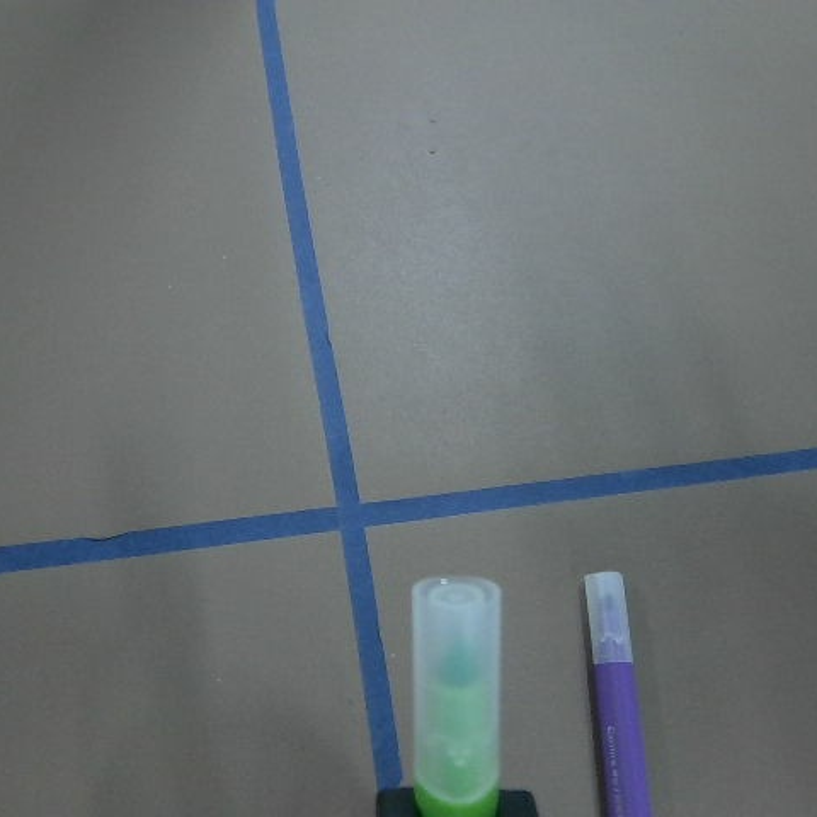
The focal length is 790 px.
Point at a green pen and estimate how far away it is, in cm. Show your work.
Location: (455, 608)
Edges: (414, 697), (497, 697)
Span in the image = 497 - 414 = 83 px
Real span ≈ 1.7 cm
Distance = focal length · real span / span in the image = 790 · 1.7 / 83 = 16.2 cm
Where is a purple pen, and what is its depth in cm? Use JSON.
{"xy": [606, 599], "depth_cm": 32.0}
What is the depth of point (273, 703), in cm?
29.4
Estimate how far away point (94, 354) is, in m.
0.336
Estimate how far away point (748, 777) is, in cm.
31.1
